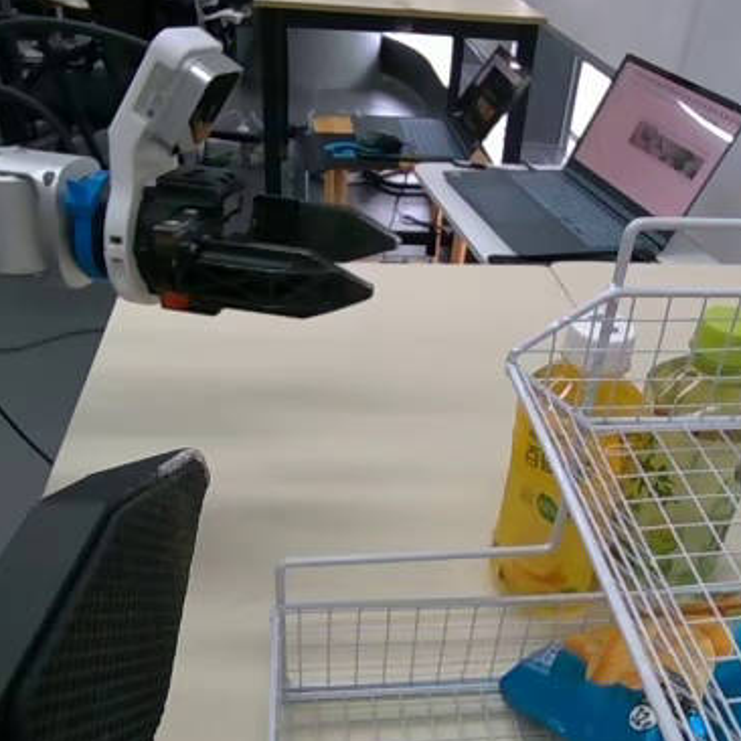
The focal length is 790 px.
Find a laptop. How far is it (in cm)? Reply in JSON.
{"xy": [661, 134], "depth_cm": 110.6}
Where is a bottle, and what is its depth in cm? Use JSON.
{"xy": [713, 377], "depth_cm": 37.5}
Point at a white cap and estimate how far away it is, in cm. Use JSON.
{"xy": [602, 361], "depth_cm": 32.9}
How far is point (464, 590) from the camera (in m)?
0.433
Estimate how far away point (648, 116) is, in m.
1.138
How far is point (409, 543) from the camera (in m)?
0.459
